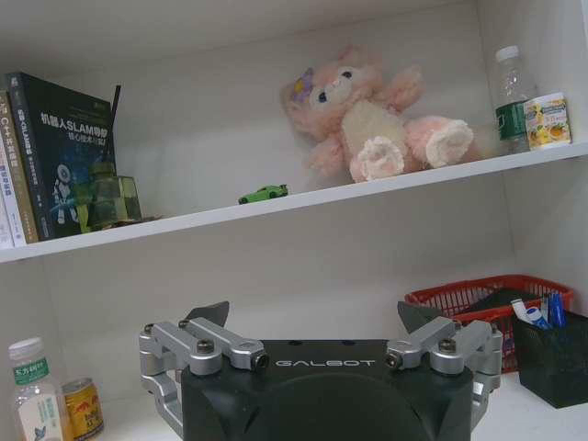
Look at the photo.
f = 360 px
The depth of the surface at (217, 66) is 71.8cm.
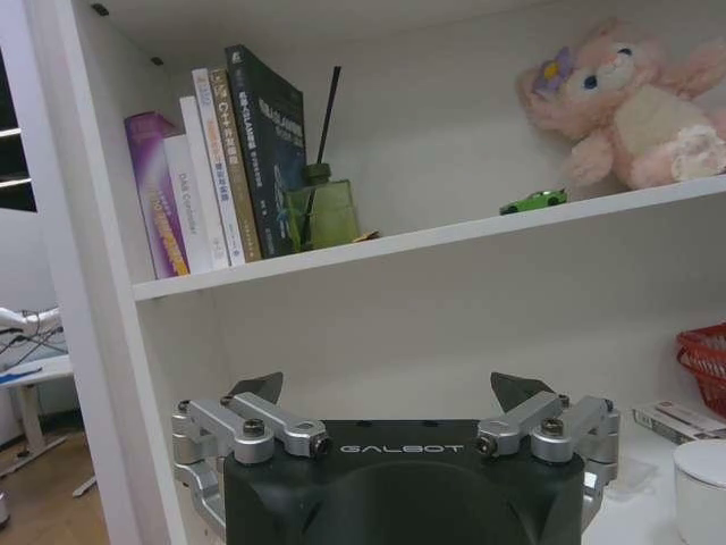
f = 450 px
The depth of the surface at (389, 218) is 72.1cm.
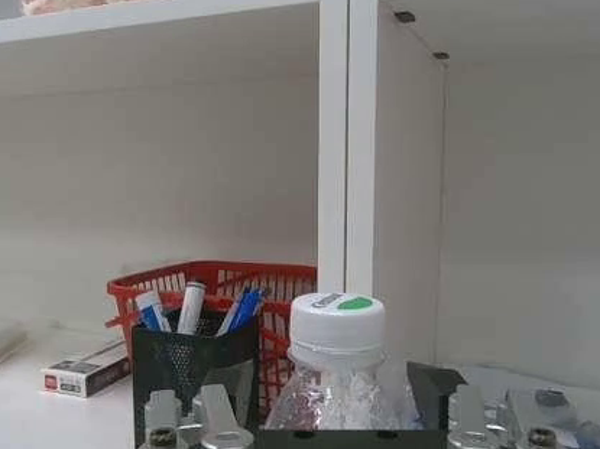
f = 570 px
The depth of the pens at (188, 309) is 45.2cm.
